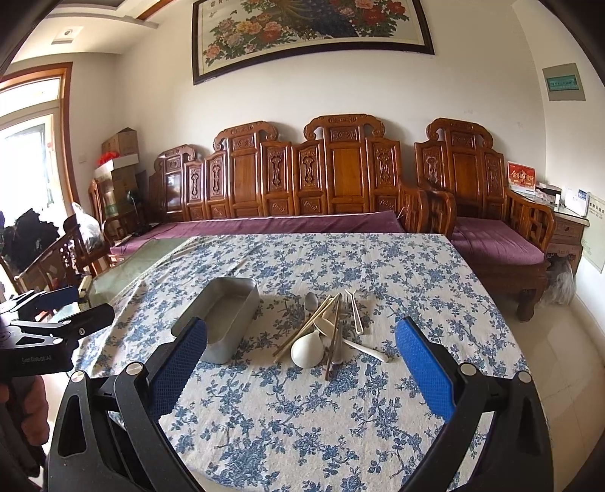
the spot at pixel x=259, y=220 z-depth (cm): 147
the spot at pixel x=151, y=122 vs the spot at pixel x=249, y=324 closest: spot at pixel x=249, y=324
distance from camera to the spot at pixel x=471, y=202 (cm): 118
